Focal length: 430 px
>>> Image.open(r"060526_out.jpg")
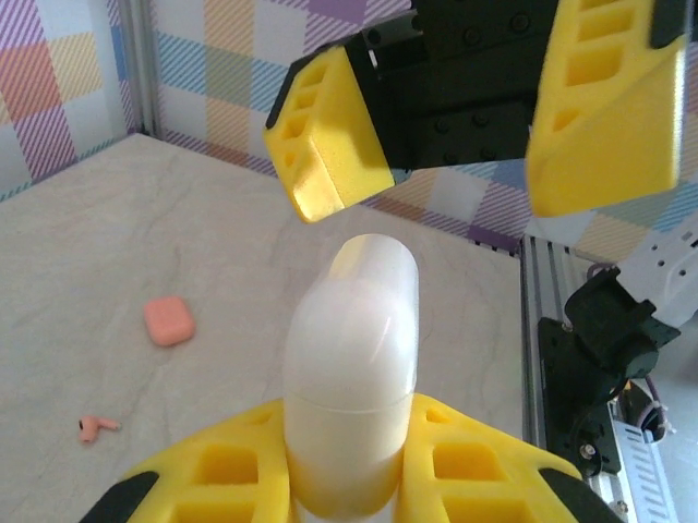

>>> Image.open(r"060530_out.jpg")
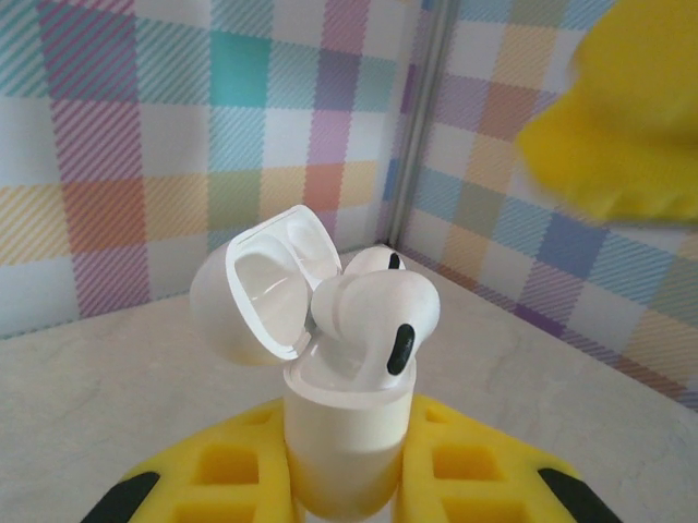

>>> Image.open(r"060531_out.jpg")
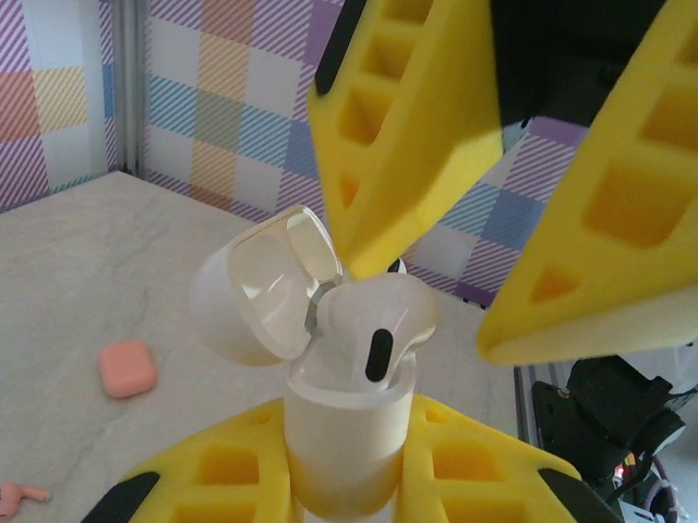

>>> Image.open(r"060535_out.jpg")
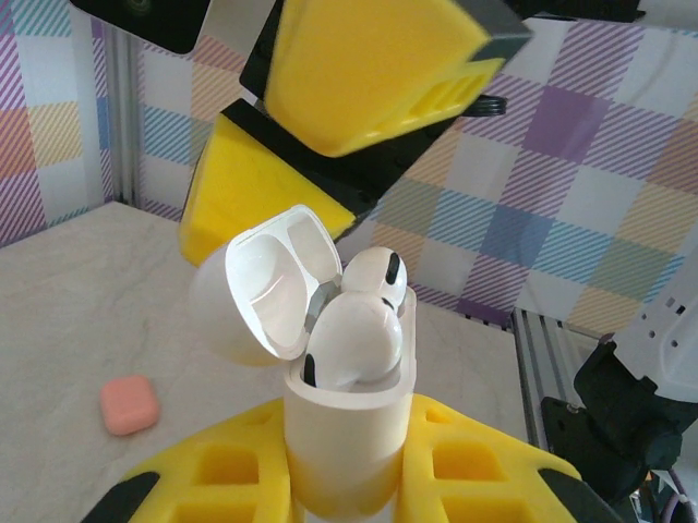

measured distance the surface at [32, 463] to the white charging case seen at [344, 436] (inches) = 16
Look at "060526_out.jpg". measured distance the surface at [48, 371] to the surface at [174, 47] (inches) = 23
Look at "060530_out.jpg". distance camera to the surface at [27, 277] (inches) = 19
